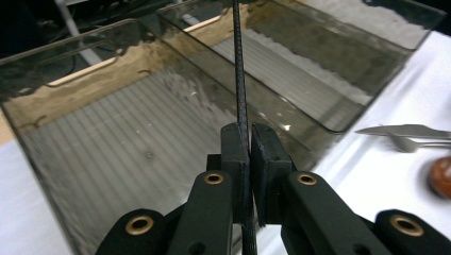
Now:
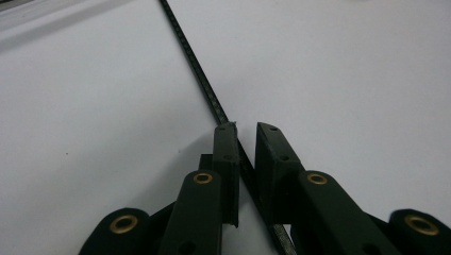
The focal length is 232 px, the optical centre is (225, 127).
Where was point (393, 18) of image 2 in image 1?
out of view
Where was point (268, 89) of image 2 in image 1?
out of view
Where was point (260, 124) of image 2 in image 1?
on the gripper
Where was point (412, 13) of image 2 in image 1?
out of view
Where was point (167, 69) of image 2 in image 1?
out of view
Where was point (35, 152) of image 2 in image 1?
out of view
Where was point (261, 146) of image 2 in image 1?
on the gripper
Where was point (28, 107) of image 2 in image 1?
out of view
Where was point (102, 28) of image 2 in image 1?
out of view
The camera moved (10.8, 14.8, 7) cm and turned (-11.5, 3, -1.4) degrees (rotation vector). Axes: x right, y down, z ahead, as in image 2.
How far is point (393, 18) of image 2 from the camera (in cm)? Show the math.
Same point in image 1: out of view, so can't triangulate
Estimated depth ≈ 18.0 cm
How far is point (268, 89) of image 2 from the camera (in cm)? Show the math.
Same point in image 1: out of view, so can't triangulate
Estimated depth ≈ 13.5 cm
